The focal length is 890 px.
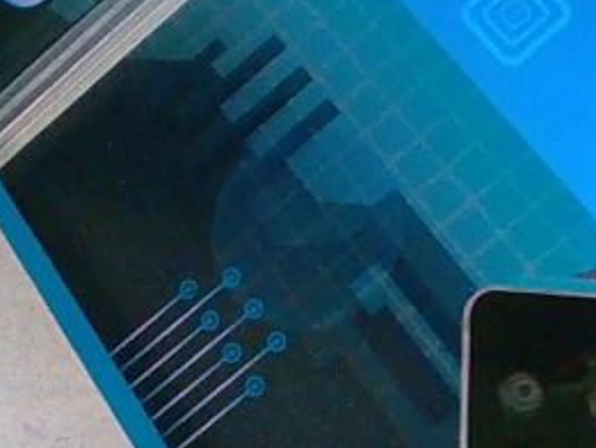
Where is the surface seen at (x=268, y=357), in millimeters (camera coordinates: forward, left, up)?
(790, 24, -117)

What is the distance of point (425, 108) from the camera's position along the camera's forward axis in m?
0.78

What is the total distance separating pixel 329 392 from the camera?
30.09 inches

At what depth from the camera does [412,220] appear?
30.16 inches

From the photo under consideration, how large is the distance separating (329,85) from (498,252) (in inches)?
8.66

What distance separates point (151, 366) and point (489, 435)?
0.68 meters

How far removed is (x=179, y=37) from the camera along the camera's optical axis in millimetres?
879

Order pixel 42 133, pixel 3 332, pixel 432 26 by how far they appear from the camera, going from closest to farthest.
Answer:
pixel 3 332, pixel 432 26, pixel 42 133

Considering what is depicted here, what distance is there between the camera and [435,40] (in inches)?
30.95

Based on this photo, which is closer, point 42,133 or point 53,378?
point 53,378

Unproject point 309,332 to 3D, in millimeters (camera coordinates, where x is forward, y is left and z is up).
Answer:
(781, -12, -94)

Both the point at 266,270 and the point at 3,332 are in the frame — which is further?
the point at 266,270

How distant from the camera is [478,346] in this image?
175mm

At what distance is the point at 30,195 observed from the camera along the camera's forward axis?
91.0 cm

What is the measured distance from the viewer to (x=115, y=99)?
89.3 centimetres

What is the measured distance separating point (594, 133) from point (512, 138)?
0.225ft

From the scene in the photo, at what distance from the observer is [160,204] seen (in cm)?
85.6

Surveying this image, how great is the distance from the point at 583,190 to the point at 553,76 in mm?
103

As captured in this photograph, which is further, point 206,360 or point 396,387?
point 206,360

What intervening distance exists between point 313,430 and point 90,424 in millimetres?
184

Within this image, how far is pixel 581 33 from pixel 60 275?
1.752 feet

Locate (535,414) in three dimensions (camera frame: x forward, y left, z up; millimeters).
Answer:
(168, -46, -37)

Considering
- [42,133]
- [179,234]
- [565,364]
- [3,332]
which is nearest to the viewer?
[565,364]
